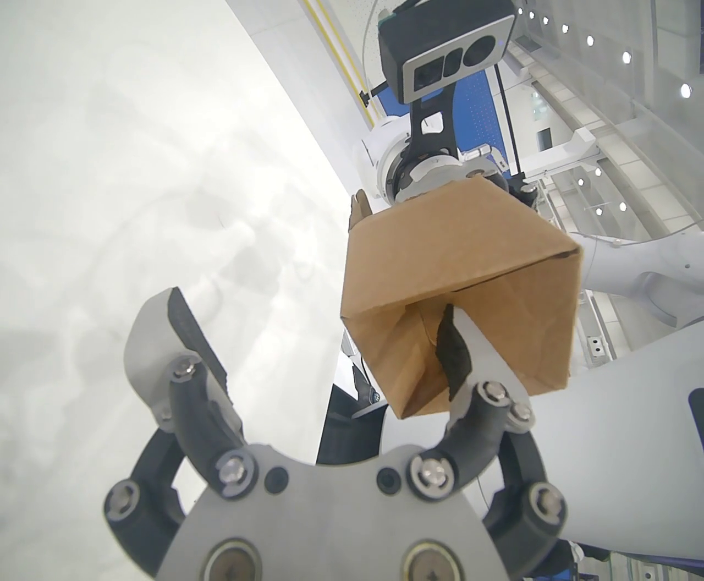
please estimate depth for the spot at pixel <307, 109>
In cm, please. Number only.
173.0

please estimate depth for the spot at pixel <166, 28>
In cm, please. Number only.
30.3

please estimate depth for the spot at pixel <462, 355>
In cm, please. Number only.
9.6

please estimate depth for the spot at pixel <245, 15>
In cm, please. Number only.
139.2

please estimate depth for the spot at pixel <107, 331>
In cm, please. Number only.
21.9

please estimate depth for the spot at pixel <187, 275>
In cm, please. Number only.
28.7

